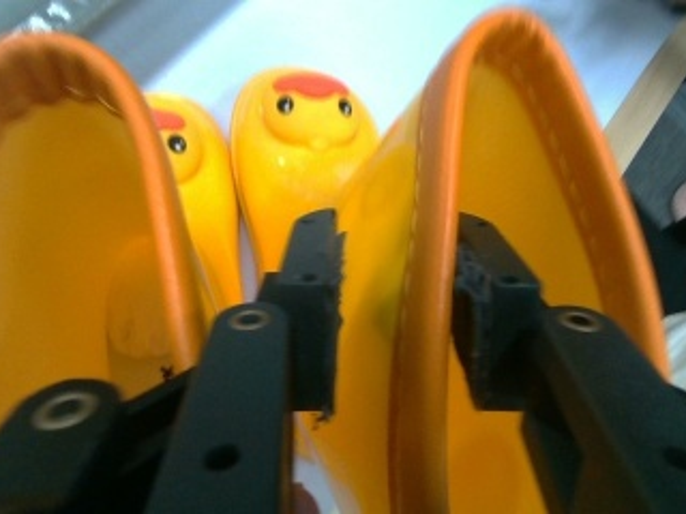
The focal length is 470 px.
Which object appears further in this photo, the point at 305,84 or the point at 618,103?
the point at 618,103

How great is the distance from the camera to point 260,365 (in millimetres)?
66

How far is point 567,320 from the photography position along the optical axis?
0.076m

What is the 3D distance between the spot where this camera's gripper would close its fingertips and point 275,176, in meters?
0.129

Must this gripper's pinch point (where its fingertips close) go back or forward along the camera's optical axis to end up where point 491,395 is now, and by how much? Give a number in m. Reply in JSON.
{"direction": "back", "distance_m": 0.025}

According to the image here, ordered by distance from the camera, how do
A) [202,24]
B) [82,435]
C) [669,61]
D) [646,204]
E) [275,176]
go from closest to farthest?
1. [82,435]
2. [275,176]
3. [202,24]
4. [669,61]
5. [646,204]

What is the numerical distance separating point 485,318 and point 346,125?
17.1 centimetres

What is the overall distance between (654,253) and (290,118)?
356 mm

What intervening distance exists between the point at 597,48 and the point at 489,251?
13.08 inches

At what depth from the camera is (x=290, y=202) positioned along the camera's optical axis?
0.225 metres

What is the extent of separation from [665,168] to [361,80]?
1312 mm

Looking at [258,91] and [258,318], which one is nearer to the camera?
[258,318]

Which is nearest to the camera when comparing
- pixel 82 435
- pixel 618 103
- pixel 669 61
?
pixel 82 435

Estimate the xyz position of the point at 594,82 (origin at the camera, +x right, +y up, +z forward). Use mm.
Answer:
(184, 128, 331)

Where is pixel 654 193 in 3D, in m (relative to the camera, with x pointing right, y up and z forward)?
(0.851, 0.173, 1.230)

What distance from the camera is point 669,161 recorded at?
4.124 feet

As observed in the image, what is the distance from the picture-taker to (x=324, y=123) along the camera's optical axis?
0.229 meters

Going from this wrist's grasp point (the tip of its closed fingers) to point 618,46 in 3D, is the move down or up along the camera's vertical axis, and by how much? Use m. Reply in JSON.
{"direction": "up", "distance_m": 0.156}

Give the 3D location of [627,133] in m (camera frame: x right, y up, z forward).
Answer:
(0.220, 0.096, 0.350)

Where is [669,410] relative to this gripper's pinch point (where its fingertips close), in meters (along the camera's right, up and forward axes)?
(0.032, -0.024, -0.052)

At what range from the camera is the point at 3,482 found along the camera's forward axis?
1.97 inches

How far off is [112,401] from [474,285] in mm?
61

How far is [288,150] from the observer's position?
0.745 ft

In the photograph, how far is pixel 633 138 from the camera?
0.353 metres

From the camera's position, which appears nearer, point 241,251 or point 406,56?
point 241,251

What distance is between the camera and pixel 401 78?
29.8cm

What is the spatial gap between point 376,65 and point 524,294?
252mm
